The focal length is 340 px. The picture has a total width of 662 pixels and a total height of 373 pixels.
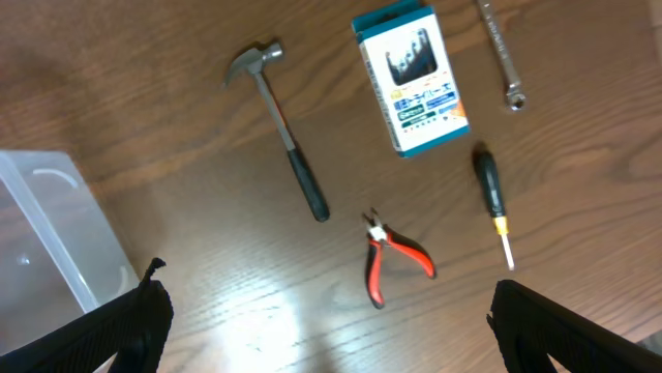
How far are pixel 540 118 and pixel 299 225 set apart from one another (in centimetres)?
30.0

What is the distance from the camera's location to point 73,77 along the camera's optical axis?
0.308 metres

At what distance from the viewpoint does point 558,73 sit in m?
0.377

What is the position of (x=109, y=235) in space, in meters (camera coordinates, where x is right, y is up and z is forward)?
(-0.216, -0.050, 0.328)

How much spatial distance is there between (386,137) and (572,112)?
0.742ft

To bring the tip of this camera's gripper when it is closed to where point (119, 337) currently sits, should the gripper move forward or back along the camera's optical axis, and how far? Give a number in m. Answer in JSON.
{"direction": "back", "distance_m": 0.020}

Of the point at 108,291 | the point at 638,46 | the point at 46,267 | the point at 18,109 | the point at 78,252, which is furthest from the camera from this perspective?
the point at 638,46

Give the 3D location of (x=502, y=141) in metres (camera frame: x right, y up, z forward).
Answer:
(0.198, 0.049, 0.379)

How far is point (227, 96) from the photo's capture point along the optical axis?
1.083 ft

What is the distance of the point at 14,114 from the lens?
306 millimetres

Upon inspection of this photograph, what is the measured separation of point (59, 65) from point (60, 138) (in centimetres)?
6.6

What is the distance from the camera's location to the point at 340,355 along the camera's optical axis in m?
0.389

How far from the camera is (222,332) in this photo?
365mm

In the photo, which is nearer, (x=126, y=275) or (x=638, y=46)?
(x=126, y=275)

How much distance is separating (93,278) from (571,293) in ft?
1.727

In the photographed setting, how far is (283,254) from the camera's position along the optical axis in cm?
36.2

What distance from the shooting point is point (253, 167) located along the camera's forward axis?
0.344 m

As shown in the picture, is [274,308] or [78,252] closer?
[78,252]

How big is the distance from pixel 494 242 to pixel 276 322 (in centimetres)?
27.0

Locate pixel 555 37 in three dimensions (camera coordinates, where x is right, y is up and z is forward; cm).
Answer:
(25.4, 16.4, 37.1)

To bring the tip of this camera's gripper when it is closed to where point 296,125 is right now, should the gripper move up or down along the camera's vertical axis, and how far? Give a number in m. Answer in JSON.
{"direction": "up", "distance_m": 0.095}

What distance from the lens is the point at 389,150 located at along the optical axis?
1.187 ft

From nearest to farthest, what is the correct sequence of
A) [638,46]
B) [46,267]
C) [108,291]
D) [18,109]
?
[108,291] → [18,109] → [46,267] → [638,46]

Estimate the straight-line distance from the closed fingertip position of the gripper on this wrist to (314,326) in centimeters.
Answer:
31.2

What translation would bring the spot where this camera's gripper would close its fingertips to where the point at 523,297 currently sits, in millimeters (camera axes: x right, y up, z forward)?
(48, 7, -14)

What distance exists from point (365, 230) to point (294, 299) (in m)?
0.110

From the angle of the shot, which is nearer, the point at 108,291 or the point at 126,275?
the point at 108,291
